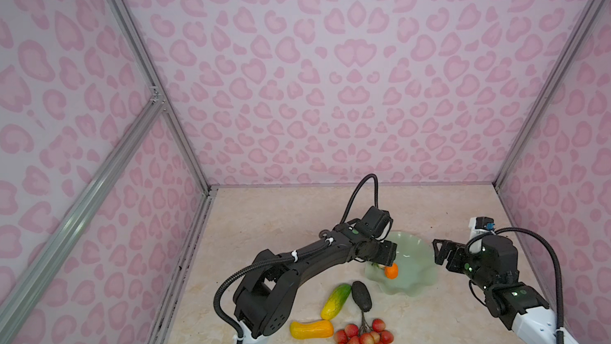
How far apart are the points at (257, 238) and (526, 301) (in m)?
0.818
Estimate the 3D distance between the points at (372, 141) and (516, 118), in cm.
49.3
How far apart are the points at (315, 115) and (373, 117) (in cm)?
19.7
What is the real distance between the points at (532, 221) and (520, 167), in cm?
20.5
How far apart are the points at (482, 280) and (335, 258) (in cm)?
31.7
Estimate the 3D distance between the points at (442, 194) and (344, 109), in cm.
51.5
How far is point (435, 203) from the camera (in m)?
1.183
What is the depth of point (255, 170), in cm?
121.9
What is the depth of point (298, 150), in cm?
114.7
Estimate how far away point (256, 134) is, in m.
1.088
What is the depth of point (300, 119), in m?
1.050
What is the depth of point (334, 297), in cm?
88.8
